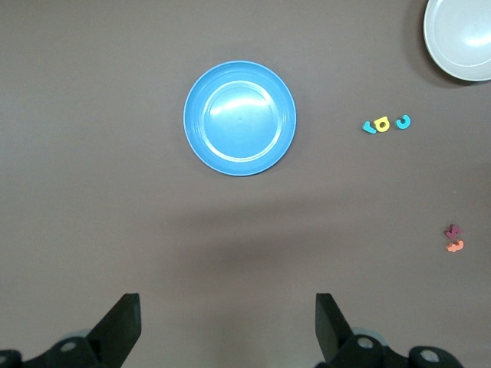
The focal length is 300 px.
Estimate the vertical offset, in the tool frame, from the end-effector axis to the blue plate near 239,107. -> 6.8in up
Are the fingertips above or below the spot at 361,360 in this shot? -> above
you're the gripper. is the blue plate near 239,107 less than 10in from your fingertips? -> no
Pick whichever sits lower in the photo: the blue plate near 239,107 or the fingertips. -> the fingertips
